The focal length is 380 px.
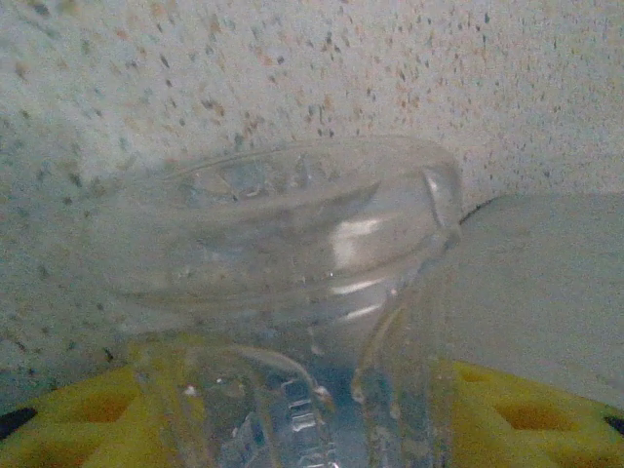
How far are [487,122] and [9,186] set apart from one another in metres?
0.18

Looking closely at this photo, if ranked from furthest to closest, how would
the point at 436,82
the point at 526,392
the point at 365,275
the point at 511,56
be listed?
the point at 511,56
the point at 436,82
the point at 365,275
the point at 526,392

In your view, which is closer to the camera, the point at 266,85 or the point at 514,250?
the point at 266,85

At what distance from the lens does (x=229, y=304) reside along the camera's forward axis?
9.7cm

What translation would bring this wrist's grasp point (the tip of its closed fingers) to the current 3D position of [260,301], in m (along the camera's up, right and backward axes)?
(0.016, -0.015, -0.008)

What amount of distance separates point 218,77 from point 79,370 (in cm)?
7.7

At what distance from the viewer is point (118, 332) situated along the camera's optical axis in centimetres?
8.9

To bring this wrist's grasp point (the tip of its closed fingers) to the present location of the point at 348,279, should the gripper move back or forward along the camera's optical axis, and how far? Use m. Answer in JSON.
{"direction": "forward", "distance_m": 0.029}

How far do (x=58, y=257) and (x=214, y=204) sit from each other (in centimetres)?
3.7

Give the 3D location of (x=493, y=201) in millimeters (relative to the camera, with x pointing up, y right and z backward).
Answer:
(16, 89, -185)

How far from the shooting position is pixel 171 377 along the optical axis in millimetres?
76

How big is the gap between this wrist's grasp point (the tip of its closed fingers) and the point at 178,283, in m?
0.04

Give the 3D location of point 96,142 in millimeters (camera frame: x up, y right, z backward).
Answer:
(20, -47, -82)

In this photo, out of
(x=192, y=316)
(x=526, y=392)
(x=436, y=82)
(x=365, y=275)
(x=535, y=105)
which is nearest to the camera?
(x=526, y=392)

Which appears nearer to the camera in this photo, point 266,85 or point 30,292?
point 30,292

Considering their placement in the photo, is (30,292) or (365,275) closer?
(30,292)

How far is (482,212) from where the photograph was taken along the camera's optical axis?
0.18 meters

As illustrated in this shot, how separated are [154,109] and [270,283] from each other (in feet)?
0.17

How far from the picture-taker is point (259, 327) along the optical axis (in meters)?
0.10

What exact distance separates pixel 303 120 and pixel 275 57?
19 millimetres

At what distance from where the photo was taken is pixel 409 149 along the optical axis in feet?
0.48

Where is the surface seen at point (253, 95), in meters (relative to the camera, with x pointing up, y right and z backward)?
(0.038, -0.016, -0.103)

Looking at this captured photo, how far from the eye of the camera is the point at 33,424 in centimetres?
6.0

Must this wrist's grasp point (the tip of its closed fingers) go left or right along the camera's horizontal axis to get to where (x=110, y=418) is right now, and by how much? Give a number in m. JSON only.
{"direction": "left", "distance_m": 0.035}

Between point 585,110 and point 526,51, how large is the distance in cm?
9.9

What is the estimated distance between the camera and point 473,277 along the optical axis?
14.4 centimetres

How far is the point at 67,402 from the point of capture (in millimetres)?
66
